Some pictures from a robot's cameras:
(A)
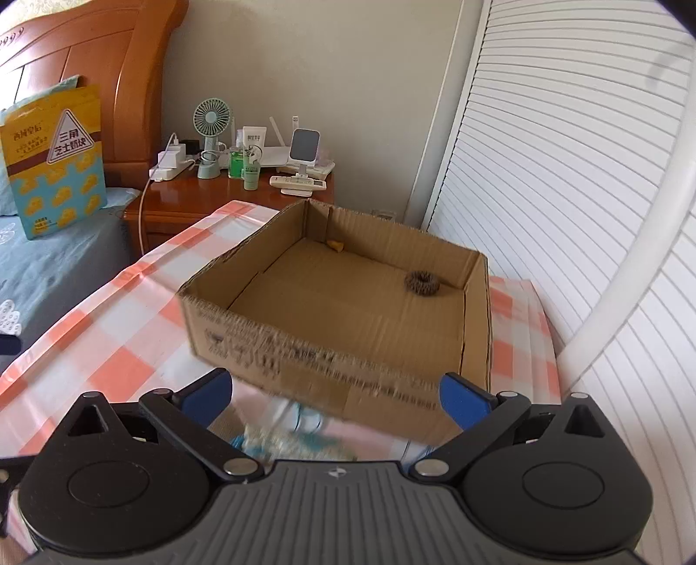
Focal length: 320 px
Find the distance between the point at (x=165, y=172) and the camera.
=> Looks like 701 millimeters.
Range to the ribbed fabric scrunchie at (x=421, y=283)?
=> 394 millimeters or so.
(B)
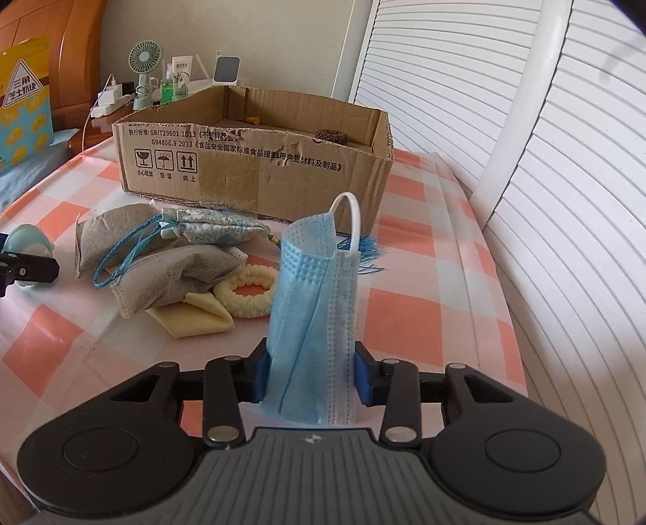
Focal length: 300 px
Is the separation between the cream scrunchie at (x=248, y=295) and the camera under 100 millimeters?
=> No.
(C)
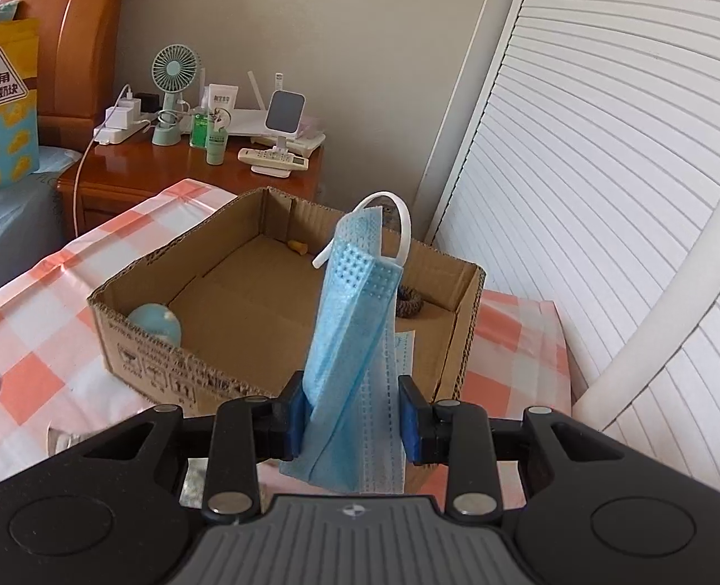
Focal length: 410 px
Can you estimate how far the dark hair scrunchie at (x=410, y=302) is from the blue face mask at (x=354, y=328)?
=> Around 312 millimeters.
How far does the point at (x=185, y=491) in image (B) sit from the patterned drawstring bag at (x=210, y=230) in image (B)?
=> About 179 millimeters.
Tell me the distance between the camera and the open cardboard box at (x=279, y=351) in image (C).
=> The depth is 344 millimeters.
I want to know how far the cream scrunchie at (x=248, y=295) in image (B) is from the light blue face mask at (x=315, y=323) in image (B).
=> They're about 92 millimeters apart.
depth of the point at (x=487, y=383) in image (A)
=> It's roughly 218 millimeters from the lens.
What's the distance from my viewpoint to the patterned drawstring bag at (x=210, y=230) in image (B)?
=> Looks like 196 millimeters.
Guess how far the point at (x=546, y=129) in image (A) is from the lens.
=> About 447 millimeters.
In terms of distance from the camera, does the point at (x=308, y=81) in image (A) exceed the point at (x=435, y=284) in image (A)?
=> Yes.
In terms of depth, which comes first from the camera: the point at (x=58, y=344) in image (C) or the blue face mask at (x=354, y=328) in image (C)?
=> The blue face mask at (x=354, y=328) in image (C) is closer to the camera.
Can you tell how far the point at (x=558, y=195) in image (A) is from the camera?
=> 433 millimeters from the camera.
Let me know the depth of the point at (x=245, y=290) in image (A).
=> 348 millimeters, roughly.
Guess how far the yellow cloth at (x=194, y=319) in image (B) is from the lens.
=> 165 millimeters.
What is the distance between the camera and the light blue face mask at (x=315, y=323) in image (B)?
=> Its depth is about 106 millimeters.
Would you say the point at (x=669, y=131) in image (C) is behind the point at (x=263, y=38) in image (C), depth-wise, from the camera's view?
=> No.
